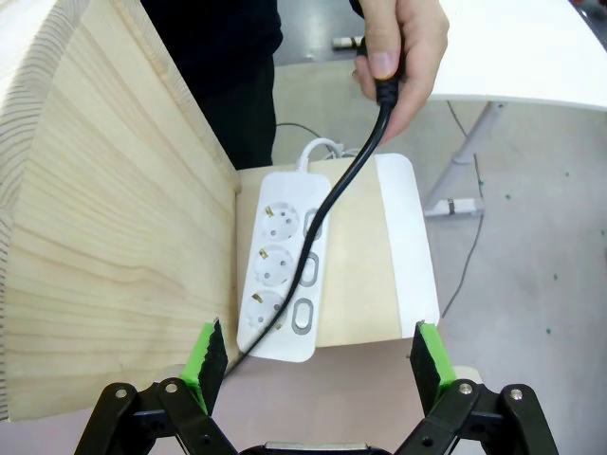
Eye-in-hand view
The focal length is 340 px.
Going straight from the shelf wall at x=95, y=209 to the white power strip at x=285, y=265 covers 20 cm.
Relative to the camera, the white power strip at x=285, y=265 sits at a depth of 31 cm.
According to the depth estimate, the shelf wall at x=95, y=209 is 13 cm from the camera.
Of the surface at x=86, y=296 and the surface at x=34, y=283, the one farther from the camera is the surface at x=86, y=296.
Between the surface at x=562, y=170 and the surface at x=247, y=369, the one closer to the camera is the surface at x=247, y=369.
